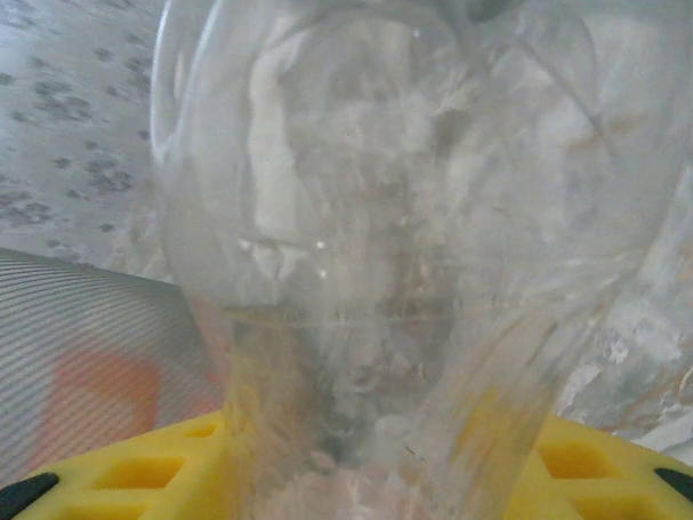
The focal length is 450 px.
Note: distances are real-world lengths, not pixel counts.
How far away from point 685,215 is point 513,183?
0.115 meters

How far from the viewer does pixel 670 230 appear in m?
0.187

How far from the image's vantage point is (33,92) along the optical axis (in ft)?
1.346

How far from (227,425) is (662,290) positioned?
0.188 metres

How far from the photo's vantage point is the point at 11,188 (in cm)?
43.4

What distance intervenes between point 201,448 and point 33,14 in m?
0.470

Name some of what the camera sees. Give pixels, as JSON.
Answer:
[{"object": "bottle", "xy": [416, 232]}]

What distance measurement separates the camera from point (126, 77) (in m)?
0.453

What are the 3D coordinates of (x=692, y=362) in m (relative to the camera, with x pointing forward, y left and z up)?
(0.176, -0.138, -0.041)

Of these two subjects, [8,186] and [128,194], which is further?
[128,194]

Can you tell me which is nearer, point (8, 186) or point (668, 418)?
point (668, 418)

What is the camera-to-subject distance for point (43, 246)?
0.478 meters

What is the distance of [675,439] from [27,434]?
248mm

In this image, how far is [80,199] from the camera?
18.84 inches

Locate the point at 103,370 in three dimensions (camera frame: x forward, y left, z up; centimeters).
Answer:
(19.7, 10.8, -4.9)

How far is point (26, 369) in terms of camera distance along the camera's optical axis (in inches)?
6.97

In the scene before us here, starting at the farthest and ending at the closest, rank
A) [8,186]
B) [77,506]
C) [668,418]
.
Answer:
[8,186] → [668,418] → [77,506]

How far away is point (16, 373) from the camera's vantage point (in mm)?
174
